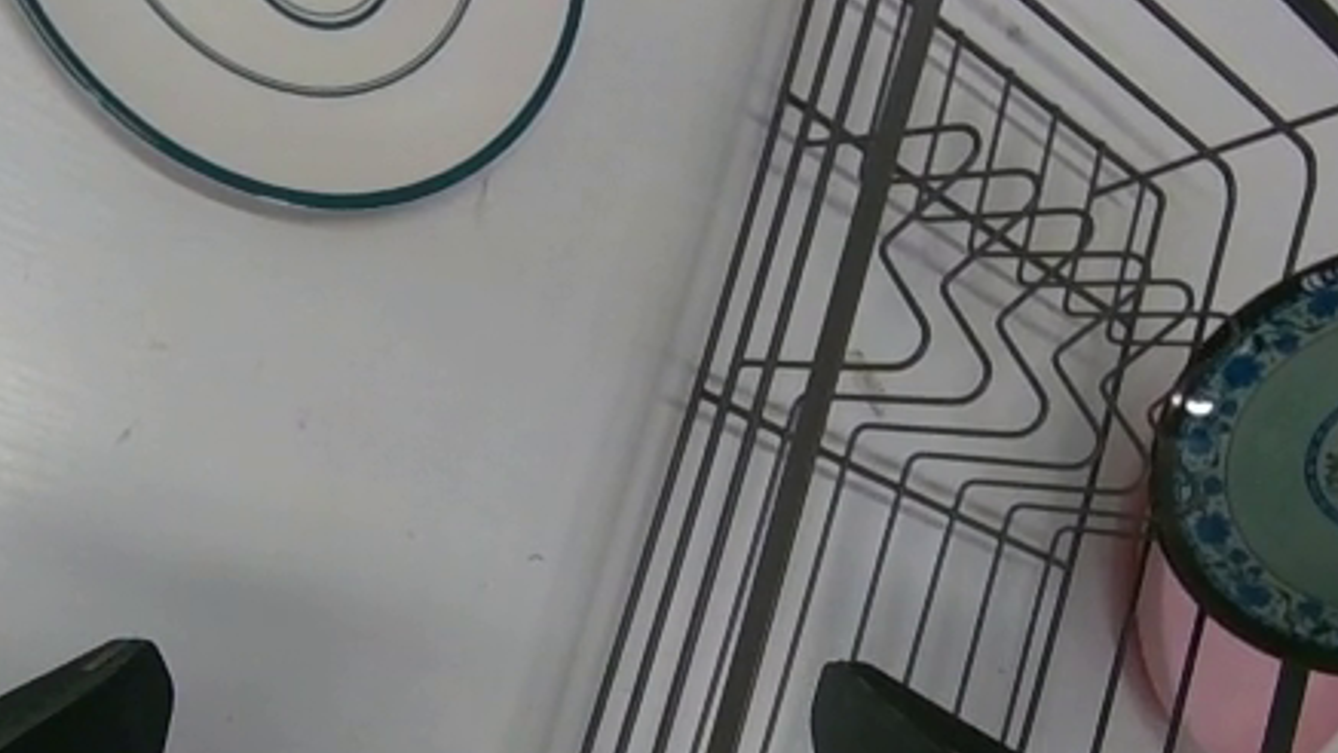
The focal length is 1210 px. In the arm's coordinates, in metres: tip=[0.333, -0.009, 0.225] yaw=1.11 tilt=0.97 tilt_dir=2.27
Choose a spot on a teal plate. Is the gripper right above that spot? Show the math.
Teal plate: at (1333, 451)
Where the gripper would land: (127, 583)
Gap right in the picture ≈ 0.377 m
Gap up in the picture ≈ 0.043 m
Picture right, in the arm's axes = (cos(yaw), sin(yaw)) = (cos(1.11), sin(1.11)) = (0.445, 0.896)
Picture up, in the arm's axes = (-sin(yaw), cos(yaw)) = (-0.896, 0.445)
Move = gap right * picture right + gap up * picture up = 0.377 * (0.445, 0.896) + 0.043 * (-0.896, 0.445) = (0.129, 0.357) m
New position = tip + move = (0.333, -0.009) + (0.129, 0.357) = (0.462, 0.348) m
Length of the move = sqrt(0.129^2 + 0.357^2) = 0.380 m
Lined up (within 0.02 m)? 0.380 >= 0.02, so no
